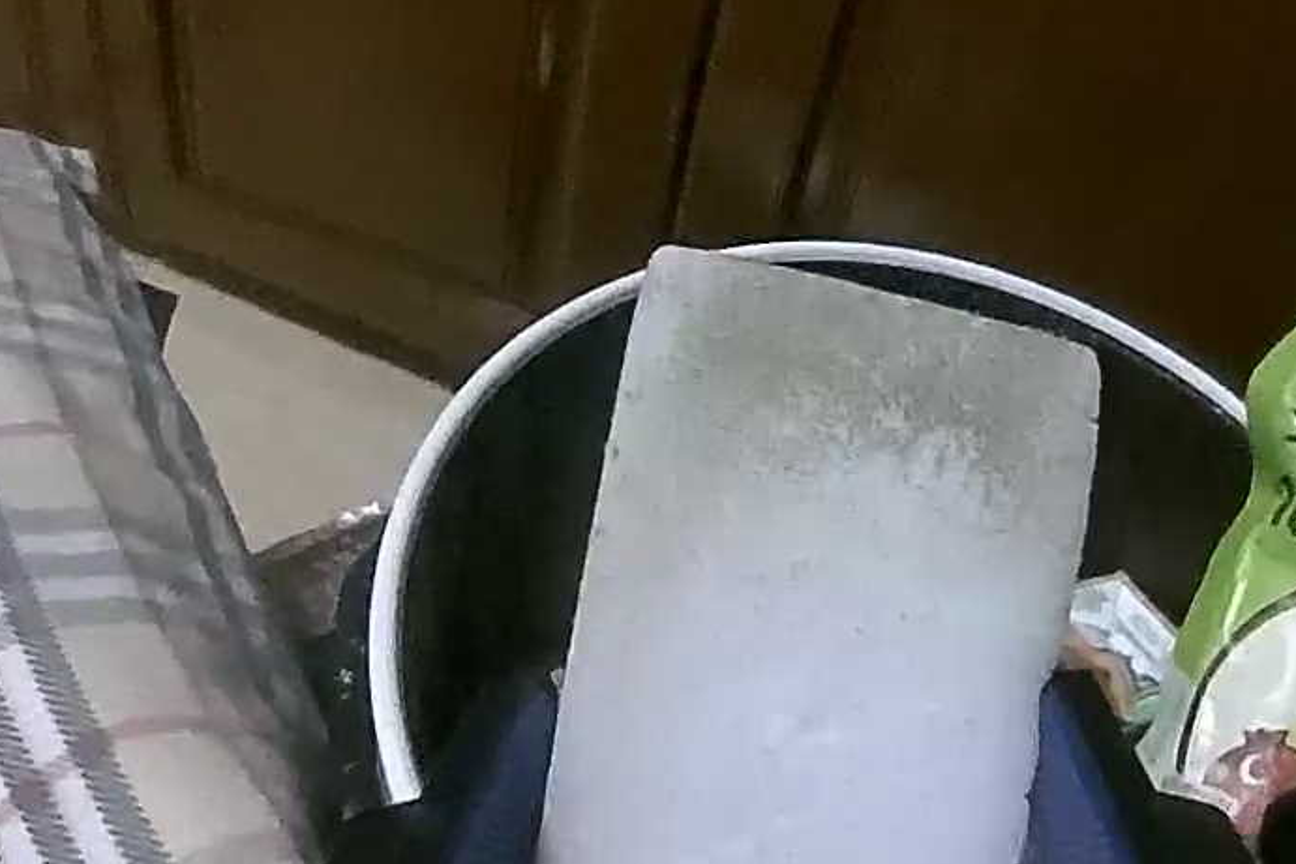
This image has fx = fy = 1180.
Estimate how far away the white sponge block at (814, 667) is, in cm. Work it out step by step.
Physical size ≈ 4.9 cm
Endpoints: (574, 623), (1035, 708)
Size in pixels = √((1035 − 574)² + (708 − 623)²) = 469 px
Distance = focal length × physical size ÷ size in pixels = 1180 × 4.9 ÷ 469 = 12.3 cm
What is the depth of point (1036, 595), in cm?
12.4
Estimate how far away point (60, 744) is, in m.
0.148
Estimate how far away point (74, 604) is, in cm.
16.9
